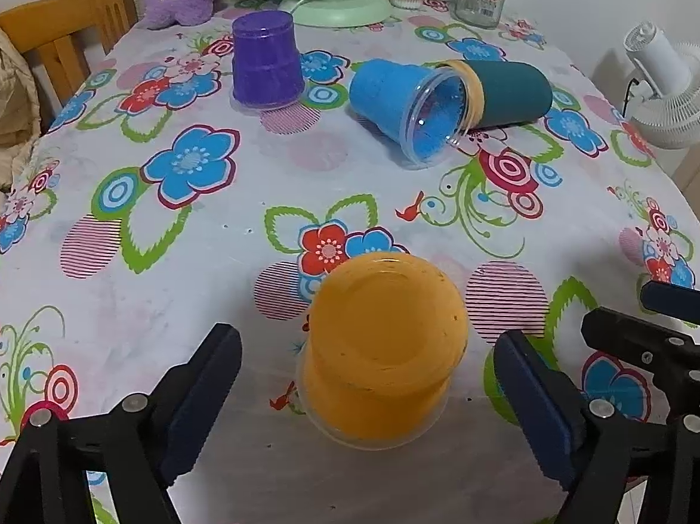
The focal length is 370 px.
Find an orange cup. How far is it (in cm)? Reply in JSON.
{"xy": [378, 360], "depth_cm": 10.9}
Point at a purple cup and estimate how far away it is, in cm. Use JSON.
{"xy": [269, 80], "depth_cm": 28.9}
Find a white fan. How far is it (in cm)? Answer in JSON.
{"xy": [670, 112], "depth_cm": 54.8}
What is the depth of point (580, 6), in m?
0.591
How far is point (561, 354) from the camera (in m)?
0.192
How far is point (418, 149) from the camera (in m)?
0.286
